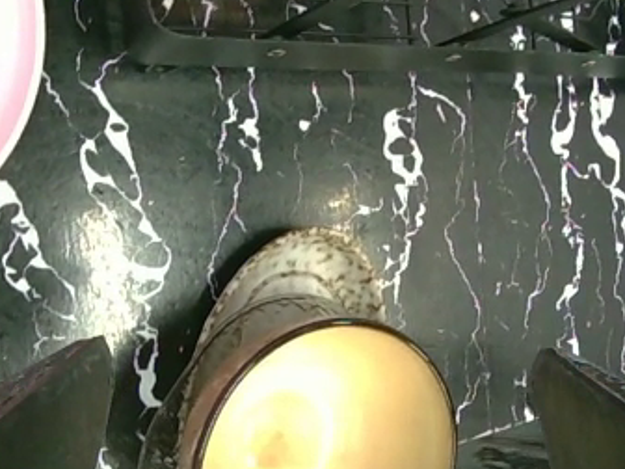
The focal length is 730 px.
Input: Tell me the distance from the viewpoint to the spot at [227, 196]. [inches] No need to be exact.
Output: 14 inches
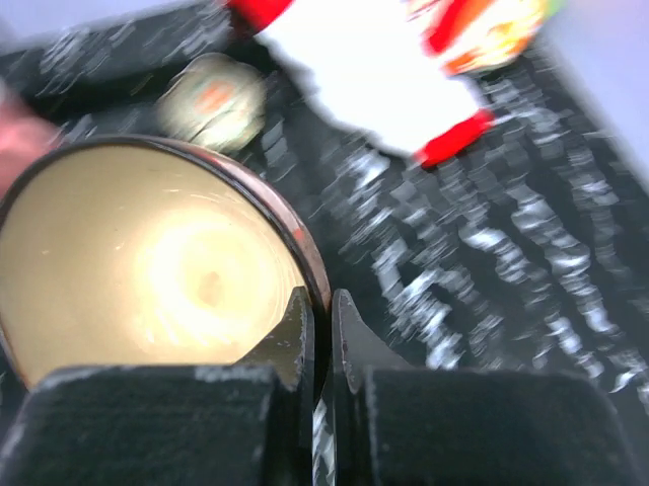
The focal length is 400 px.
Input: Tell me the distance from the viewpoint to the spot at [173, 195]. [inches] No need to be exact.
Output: 6 inches
